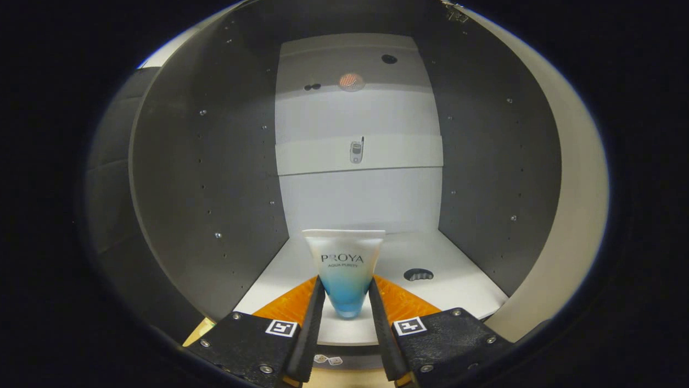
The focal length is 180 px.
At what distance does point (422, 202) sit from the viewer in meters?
0.354

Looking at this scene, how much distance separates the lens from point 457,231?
0.277 metres

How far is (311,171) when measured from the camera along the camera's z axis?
14.00 inches

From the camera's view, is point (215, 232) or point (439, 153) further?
point (439, 153)

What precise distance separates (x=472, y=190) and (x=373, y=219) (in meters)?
0.208

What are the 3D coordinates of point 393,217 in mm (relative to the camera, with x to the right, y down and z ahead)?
(104, 56, 365)

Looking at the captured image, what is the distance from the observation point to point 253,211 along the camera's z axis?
25.9 centimetres

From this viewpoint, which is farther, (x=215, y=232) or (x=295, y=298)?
(x=215, y=232)

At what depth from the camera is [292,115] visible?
33.8 centimetres

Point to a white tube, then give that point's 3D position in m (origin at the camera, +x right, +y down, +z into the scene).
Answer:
[345, 265], at (0.000, 0.053, 0.108)

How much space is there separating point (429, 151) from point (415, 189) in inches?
3.76

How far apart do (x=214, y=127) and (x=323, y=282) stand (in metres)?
0.228

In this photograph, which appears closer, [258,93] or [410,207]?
[258,93]

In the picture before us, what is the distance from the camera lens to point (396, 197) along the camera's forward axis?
35.5 cm

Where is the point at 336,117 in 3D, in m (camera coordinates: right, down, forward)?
(-0.017, -0.178, 0.334)

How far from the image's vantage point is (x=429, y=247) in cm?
29.5

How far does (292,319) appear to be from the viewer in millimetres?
73

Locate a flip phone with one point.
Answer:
(356, 150)

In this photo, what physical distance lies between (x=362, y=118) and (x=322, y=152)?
0.366ft
